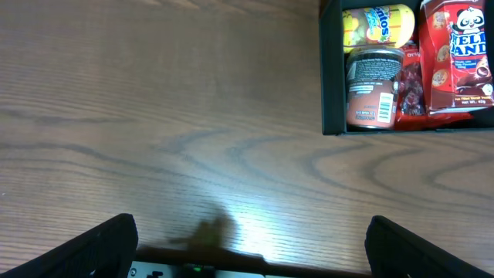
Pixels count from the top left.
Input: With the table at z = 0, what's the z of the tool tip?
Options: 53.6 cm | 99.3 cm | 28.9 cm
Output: 28.9 cm
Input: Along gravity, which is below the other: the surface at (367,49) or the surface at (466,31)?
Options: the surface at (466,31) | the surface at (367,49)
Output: the surface at (367,49)
